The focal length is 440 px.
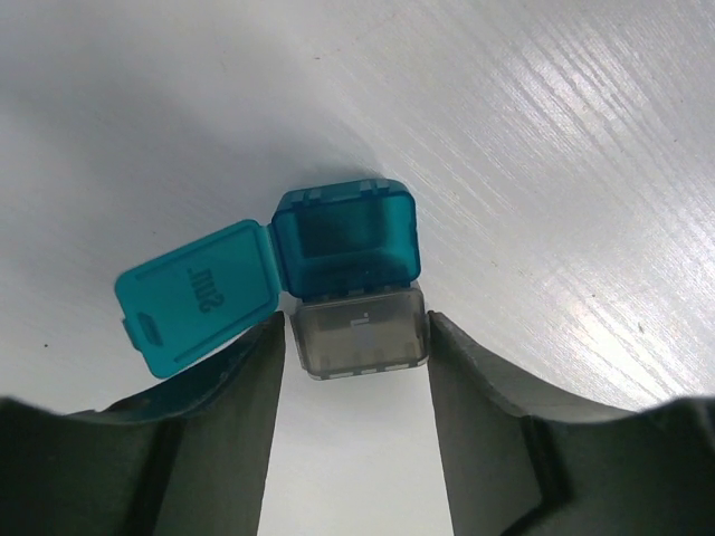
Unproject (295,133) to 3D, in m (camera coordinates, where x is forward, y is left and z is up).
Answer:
(0.125, 0.019, 0.040)

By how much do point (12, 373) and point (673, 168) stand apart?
0.24m

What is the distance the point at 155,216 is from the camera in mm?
134

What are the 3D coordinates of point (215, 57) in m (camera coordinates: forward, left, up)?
(0.116, 0.039, 0.057)

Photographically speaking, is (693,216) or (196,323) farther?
(693,216)

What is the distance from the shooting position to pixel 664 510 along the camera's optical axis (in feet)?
0.12

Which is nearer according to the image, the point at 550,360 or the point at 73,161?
the point at 73,161

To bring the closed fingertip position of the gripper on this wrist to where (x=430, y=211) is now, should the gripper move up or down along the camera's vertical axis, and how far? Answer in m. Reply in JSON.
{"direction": "up", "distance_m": 0.037}

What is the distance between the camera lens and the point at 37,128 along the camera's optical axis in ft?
0.40

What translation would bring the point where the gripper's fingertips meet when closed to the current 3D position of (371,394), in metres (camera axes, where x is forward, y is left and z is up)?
(0.020, -0.006, -0.030)

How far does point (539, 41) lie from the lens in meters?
0.12

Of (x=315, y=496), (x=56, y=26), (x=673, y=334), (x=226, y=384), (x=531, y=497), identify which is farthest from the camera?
(x=315, y=496)

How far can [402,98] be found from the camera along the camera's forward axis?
123 mm

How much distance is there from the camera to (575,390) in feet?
0.57

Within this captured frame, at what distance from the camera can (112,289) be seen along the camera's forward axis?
144 mm

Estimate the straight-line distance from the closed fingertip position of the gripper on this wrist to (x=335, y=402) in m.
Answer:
0.04

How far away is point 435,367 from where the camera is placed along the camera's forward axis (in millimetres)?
131

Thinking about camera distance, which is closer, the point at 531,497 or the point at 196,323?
the point at 531,497

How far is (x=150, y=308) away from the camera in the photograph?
96 millimetres

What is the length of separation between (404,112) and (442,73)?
14 millimetres

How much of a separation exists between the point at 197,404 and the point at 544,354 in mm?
134

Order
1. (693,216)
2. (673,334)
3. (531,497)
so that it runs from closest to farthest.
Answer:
1. (531,497)
2. (693,216)
3. (673,334)

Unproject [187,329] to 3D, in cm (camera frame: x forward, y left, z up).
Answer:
(10.4, 4.1, -1.4)

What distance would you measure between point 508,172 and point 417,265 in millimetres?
42

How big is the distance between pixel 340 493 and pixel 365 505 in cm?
1.5

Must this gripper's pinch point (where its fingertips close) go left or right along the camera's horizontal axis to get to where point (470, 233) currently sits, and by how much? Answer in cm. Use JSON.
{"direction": "right", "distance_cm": 3.7}
